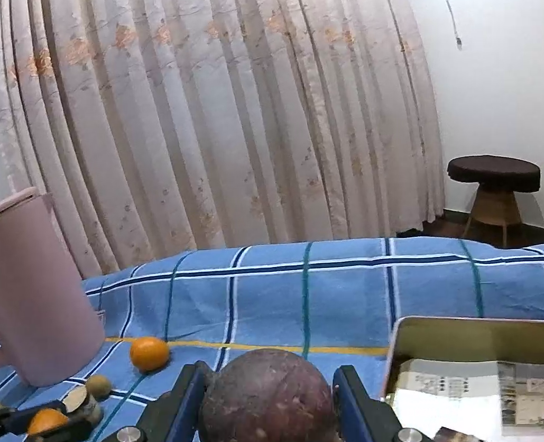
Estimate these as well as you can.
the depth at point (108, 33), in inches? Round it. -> That's 33 in.
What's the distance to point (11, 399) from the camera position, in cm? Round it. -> 25 cm.
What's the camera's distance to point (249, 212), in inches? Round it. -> Close to 48 in.
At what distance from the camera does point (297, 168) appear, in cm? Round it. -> Point (297, 168) sits about 131 cm away.
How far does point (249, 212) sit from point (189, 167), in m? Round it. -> The distance is about 0.29 m.
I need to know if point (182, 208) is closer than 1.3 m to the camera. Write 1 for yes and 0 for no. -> 1
